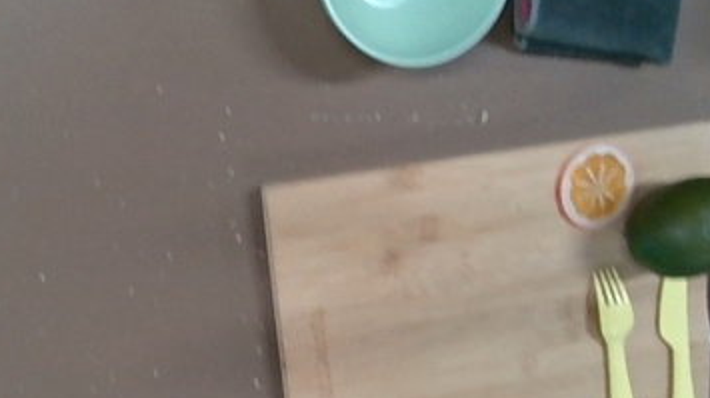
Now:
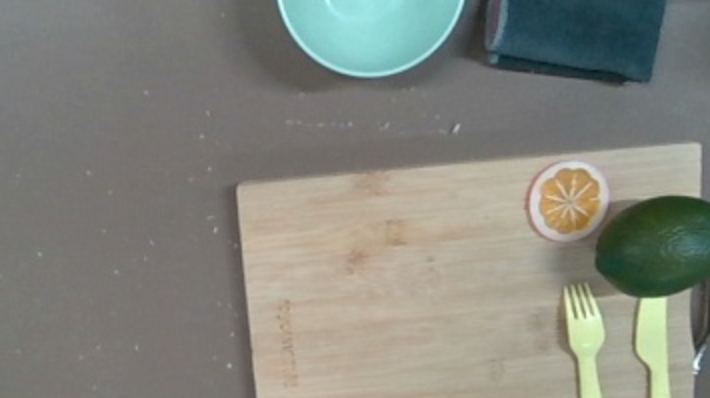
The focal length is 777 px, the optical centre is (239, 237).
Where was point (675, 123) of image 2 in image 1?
[690, 103]
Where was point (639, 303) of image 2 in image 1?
[661, 283]
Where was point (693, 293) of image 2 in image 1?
out of view
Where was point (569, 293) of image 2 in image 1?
[598, 279]
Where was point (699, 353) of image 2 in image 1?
out of view
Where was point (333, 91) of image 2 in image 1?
[359, 82]
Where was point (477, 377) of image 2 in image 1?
[511, 372]
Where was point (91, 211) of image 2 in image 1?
[100, 224]
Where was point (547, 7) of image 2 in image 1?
out of view
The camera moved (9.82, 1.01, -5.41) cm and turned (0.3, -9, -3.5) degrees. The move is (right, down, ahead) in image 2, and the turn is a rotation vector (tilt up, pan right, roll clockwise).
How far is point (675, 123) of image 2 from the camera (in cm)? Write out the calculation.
Same point in image 1: (690, 103)
Lens distortion: small
Corrected for the turn = (690, 103) rotated by (-0.3, 9, 3.5) degrees = (879, 127)
Parallax in x = 879 - 675 = 204 px
Pixels from centre = 879 - 239 = 640 px
Depth = (focal length * move right - pixels from centre * move ahead) / parallax = (777 * 9.82 - 640 * (-5.41)) / 204 = (7630.14 - (-3462.4)) / 204 = 11092.54 / 204 = 54.4 cm
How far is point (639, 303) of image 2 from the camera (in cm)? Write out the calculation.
Same point in image 1: (661, 283)
Lens distortion: small
Corrected for the turn = (661, 283) rotated by (-0.3, 9, 3.5) degrees = (831, 325)
Parallax in x = 831 - 639 = 192 px
Pixels from centre = 831 - 239 = 592 px
Depth = (focal length * move right - pixels from centre * move ahead) / parallax = (777 * 9.82 - 592 * (-5.41)) / 192 = (7630.14 - (-3202.72)) / 192 = 10832.86 / 192 = 56.4 cm
